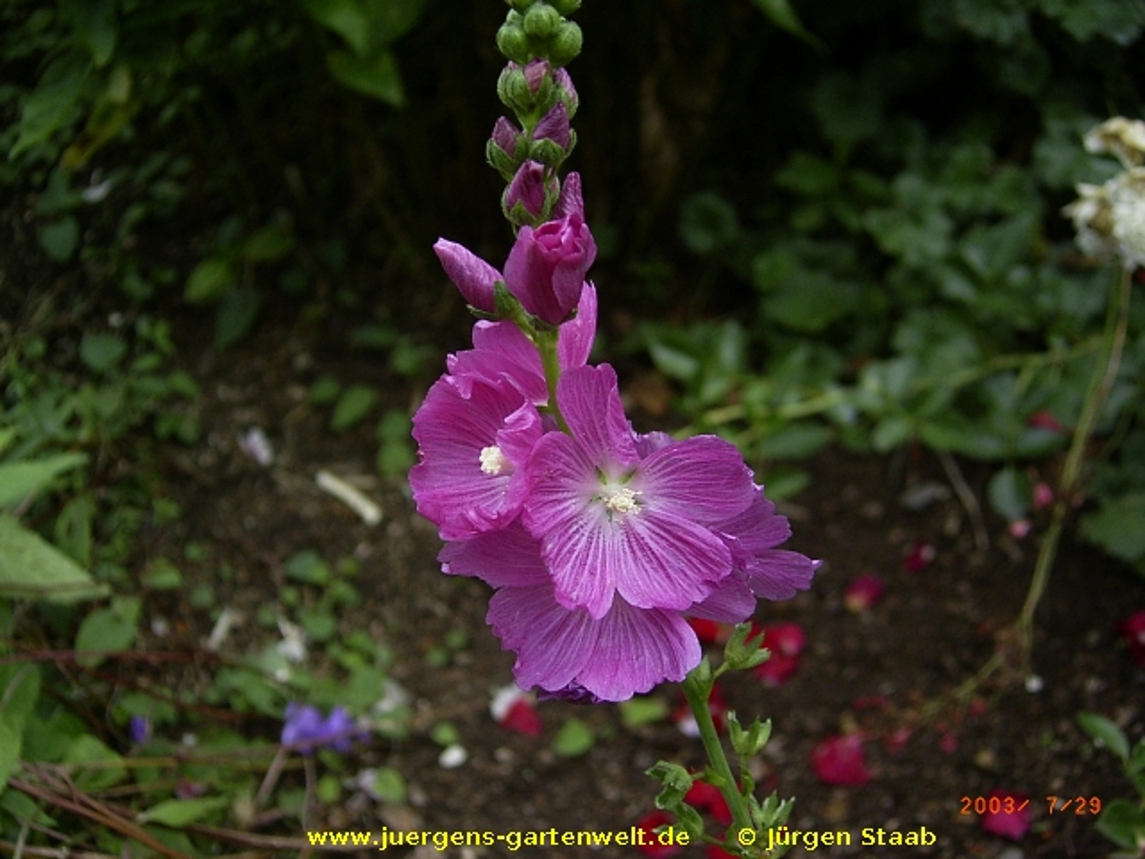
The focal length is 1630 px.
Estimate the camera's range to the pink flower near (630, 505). About 32.6 cm.
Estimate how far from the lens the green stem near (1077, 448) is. About 54.4 cm.
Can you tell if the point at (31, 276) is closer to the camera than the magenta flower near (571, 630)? No.
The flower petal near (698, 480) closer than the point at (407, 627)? Yes.
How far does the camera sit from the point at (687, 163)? About 67.2 cm.
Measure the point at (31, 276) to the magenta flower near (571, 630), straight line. About 30.7 cm.
